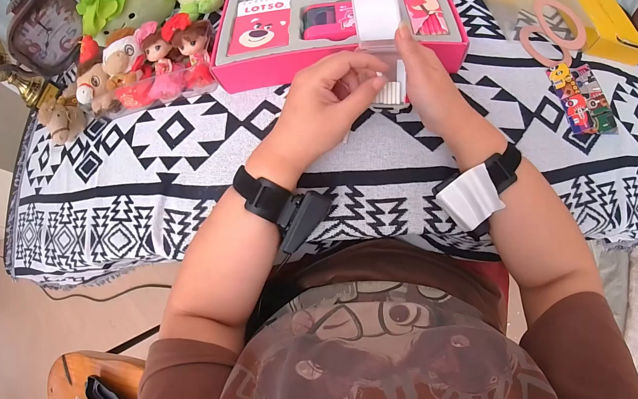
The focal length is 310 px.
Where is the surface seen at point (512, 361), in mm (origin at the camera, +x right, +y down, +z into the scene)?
(162, 131, 198)

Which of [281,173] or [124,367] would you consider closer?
[281,173]

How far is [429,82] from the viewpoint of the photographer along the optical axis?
0.889ft

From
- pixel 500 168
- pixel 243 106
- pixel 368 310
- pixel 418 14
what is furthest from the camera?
pixel 243 106

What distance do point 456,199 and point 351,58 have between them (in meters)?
0.169

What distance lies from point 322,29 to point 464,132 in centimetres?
21.6

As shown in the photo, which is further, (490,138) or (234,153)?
(234,153)

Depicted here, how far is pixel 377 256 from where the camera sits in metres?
0.415

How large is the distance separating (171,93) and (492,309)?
57.1 centimetres

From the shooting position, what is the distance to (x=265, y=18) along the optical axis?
1.253ft

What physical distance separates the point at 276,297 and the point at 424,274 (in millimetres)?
196

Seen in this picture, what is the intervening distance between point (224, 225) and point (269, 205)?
0.160ft

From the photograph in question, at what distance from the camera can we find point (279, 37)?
0.365 metres

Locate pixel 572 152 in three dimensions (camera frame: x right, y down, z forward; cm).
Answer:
(34.5, -7.9, 32.2)

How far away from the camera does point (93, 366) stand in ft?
1.208

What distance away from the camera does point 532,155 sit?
33.1 centimetres

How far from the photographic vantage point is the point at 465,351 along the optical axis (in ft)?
0.726

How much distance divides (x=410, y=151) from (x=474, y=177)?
0.308 ft

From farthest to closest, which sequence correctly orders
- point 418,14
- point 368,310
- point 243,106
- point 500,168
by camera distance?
point 243,106 → point 418,14 → point 368,310 → point 500,168

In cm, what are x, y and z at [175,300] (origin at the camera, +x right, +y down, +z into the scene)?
(-16.1, 10.7, 30.7)

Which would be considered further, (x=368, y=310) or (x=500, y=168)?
(x=368, y=310)

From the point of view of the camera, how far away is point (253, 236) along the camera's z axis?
0.294 metres

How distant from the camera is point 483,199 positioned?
27.6cm
